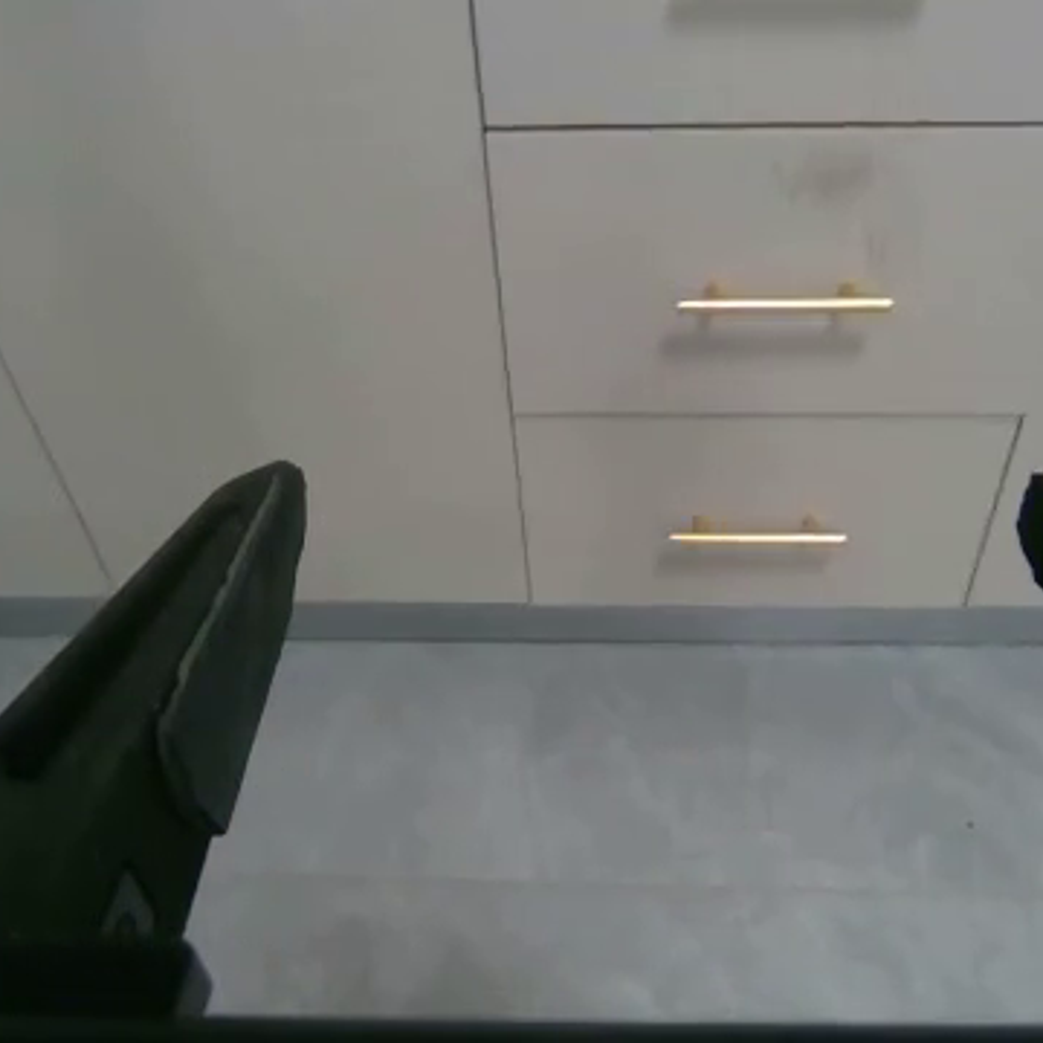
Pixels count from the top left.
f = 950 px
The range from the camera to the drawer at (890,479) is 76.4 cm.
